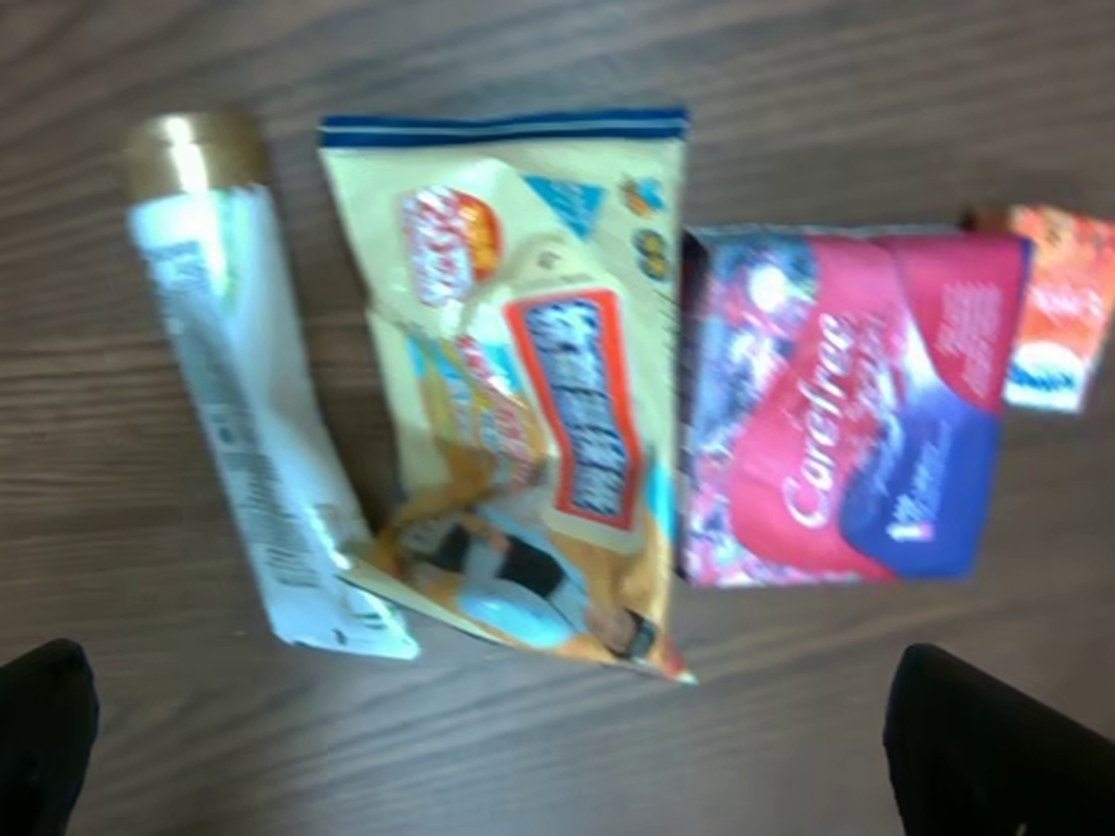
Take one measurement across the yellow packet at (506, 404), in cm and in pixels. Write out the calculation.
True size ≈ 18.5 cm
Endpoints: (505, 120), (507, 642)
Apparent size = √((507 - 505)² + (642 - 120)²) = 522 px
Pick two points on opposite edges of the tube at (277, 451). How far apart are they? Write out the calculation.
True size ≈ 21.0 cm
Endpoints: (173, 115), (339, 649)
Apparent size = √((339 - 173)² + (649 - 115)²) = 559 px
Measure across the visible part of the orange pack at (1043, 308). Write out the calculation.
True size ≈ 7.5 cm
Endpoints: (1022, 404), (1065, 212)
Apparent size = √((1065 - 1022)² + (404 - 212)²) = 197 px
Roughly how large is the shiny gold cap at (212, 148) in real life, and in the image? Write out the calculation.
True size ≈ 4.5 cm
Endpoints: (122, 162), (262, 141)
Apparent size = √((262 - 122)² + (162 - 141)²) = 142 px
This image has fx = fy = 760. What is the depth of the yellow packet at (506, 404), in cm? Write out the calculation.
Distance from the camera = focal length × true size / apparent size = 760 × 18.5 / 522 = 26.9 cm
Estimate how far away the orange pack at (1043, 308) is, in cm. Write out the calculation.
Distance from the camera = focal length × true size / apparent size = 760 × 7.5 / 197 = 28.9 cm
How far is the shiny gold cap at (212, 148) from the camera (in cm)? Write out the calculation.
Distance from the camera = focal length × true size / apparent size = 760 × 4.5 / 142 = 24.1 cm
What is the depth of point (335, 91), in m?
0.281
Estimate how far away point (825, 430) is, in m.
0.264
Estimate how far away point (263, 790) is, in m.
0.355
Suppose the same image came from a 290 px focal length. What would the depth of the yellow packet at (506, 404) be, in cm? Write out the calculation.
Distance from the camera = focal length × true size / apparent size = 290 × 18.5 / 522 = 10.3 cm
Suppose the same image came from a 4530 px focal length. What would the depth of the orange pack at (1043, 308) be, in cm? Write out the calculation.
Distance from the camera = focal length × true size / apparent size = 4530 × 7.5 / 197 = 172.5 cm
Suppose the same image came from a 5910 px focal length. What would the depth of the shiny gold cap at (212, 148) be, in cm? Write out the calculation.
Distance from the camera = focal length × true size / apparent size = 5910 × 4.5 / 142 = 187.3 cm
